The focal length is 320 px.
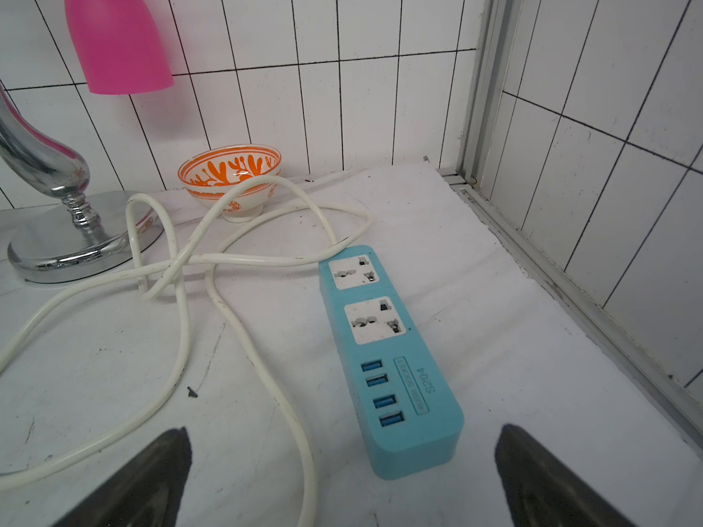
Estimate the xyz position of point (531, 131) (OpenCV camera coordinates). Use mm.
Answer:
(193, -132, 348)

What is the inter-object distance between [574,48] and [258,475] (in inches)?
15.68

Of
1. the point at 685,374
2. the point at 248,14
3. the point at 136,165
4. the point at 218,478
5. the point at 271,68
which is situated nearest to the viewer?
the point at 218,478

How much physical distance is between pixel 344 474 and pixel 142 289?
230mm

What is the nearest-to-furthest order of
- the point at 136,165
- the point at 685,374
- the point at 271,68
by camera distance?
the point at 685,374 → the point at 271,68 → the point at 136,165

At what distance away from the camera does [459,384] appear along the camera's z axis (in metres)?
0.208

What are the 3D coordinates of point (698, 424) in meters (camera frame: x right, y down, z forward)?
(0.233, 0.101, 0.218)

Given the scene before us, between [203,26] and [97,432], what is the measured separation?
0.379 m

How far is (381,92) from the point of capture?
414 mm

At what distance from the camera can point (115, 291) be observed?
11.21 inches

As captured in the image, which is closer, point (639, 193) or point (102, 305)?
point (639, 193)

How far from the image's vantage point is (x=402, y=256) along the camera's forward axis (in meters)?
0.315

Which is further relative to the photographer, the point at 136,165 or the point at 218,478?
the point at 136,165

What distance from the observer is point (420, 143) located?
0.461 meters

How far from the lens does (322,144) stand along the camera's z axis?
1.440ft

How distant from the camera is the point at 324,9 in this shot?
1.161 ft

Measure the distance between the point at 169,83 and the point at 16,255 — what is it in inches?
8.90

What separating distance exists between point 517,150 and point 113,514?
0.422 metres

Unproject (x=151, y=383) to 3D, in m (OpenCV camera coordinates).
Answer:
(-0.140, 0.078, 0.215)

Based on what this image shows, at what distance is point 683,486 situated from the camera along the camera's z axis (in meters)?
0.165

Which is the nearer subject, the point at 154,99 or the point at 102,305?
the point at 102,305

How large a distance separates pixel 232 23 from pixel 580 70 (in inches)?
13.84

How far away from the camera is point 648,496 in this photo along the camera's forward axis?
0.532 ft
